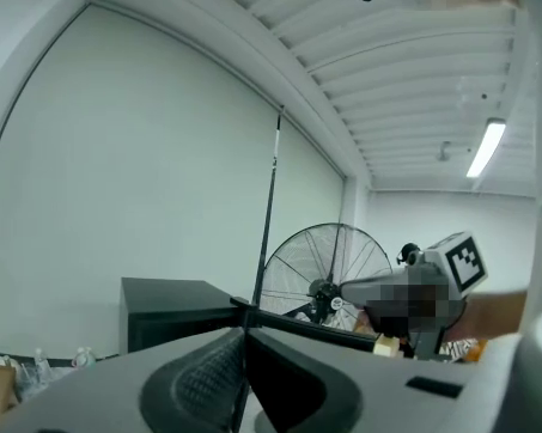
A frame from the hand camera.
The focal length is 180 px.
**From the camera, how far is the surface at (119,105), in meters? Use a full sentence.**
In camera coordinates, the surface at (119,105) has a depth of 0.664 m.

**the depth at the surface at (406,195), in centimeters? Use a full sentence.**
The surface at (406,195) is at a depth of 317.2 cm.

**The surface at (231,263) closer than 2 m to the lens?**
yes

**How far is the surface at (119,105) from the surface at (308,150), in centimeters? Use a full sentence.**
The 3D distance between the surface at (119,105) and the surface at (308,150) comes to 182.5 cm.

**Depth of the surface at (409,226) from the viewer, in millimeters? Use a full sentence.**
Relative to the camera, the surface at (409,226) sits at a depth of 3013 mm.

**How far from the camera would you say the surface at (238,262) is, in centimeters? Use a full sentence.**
In camera coordinates, the surface at (238,262) has a depth of 123.2 cm.

